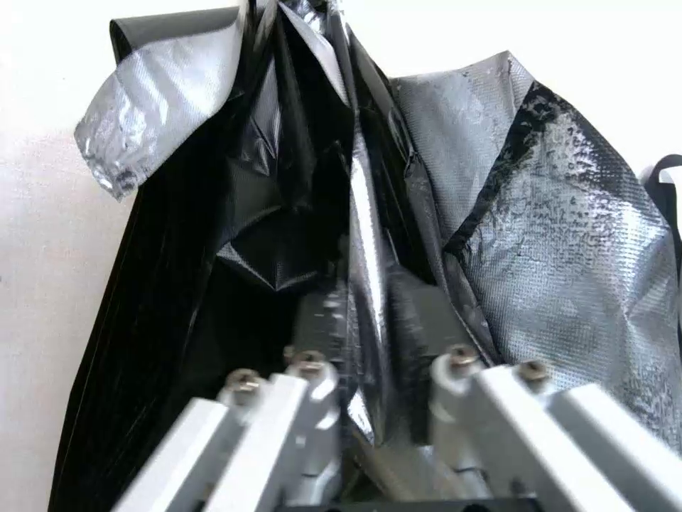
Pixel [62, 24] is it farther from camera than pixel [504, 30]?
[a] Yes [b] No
b
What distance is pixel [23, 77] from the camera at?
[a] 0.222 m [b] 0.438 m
a
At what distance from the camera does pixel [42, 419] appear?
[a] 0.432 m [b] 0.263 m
b
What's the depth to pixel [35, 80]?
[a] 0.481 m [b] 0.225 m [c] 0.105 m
b
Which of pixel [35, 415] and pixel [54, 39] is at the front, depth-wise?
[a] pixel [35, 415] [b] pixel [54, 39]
b
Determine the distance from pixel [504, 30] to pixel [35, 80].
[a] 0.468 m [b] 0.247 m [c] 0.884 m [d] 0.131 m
a
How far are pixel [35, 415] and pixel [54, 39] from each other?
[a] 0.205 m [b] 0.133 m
a
